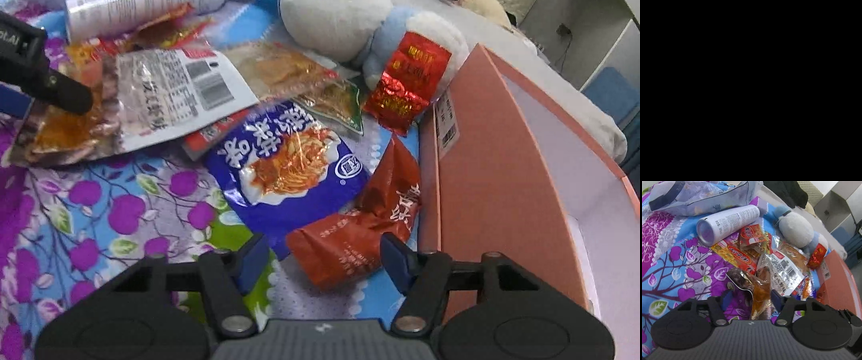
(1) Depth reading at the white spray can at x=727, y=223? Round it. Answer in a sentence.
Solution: It's roughly 18 cm from the lens.
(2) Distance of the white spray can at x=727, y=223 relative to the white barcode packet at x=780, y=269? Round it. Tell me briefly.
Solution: Straight line: 15 cm.
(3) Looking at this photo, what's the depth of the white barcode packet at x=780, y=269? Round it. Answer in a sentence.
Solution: I'd estimate 22 cm.
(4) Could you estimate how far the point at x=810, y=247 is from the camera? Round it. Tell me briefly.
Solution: 33 cm.
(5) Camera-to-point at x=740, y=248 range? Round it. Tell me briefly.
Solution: Close to 22 cm.
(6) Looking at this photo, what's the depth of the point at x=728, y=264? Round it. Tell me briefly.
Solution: Looks like 18 cm.
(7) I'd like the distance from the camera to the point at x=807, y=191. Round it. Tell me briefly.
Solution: 126 cm from the camera.
